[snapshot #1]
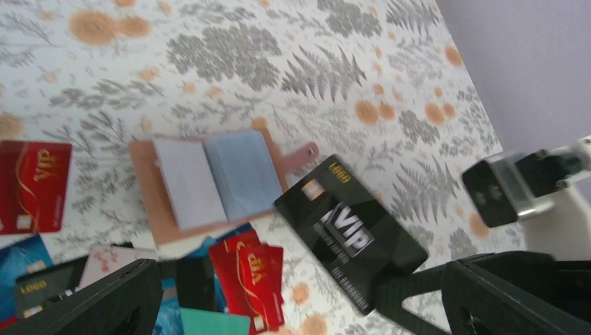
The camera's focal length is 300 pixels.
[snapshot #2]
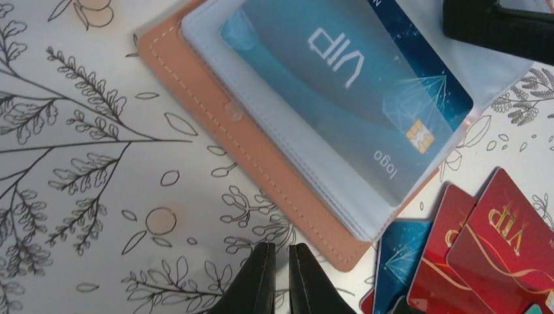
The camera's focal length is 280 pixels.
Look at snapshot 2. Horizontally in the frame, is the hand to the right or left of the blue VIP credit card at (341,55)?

left

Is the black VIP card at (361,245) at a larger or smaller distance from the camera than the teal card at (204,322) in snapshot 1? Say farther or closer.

closer

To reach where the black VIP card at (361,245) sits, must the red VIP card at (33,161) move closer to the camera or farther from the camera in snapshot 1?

closer

